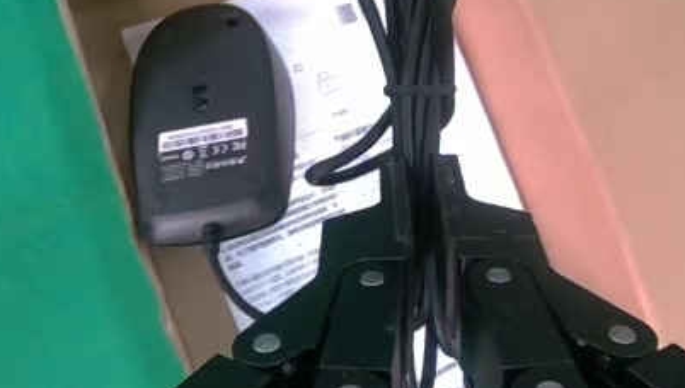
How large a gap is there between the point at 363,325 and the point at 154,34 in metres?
0.209

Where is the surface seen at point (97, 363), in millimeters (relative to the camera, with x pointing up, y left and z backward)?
(-65, 94, -292)

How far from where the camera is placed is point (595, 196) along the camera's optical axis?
30.7 centimetres

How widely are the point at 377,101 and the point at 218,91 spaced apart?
0.085 metres

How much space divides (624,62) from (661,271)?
0.299ft

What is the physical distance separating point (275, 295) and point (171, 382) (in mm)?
53

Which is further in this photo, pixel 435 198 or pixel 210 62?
pixel 210 62

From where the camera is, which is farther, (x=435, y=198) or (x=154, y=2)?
(x=154, y=2)

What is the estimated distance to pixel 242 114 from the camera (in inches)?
10.98

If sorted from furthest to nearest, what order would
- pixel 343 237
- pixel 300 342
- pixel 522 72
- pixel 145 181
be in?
pixel 522 72
pixel 145 181
pixel 343 237
pixel 300 342

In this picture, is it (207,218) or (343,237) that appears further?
(207,218)

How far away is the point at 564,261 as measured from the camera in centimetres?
33.5

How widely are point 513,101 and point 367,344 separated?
0.820ft

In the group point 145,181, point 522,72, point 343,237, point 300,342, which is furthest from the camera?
point 522,72

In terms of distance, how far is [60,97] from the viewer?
30.4 cm

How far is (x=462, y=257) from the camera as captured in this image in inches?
4.80

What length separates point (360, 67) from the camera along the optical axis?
337mm

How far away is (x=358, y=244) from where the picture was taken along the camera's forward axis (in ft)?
0.430

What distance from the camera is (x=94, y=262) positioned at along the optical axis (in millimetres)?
298

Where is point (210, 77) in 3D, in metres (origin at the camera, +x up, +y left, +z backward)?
(0.044, 0.049, -0.280)

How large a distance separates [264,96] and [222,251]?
0.221 ft

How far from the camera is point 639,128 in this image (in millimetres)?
313

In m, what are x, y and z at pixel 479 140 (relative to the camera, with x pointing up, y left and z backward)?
(0.025, -0.065, -0.348)
